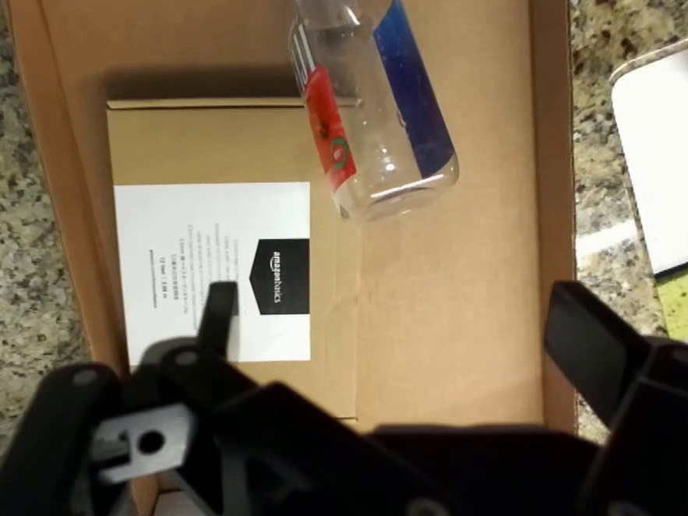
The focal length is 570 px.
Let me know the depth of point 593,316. It's 0.144m away.
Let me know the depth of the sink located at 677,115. It's 0.409m away.
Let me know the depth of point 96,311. It's 0.377m away.
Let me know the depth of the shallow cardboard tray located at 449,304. It's 0.428m away.
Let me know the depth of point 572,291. It's 0.156m away.
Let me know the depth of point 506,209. It's 0.412m away.
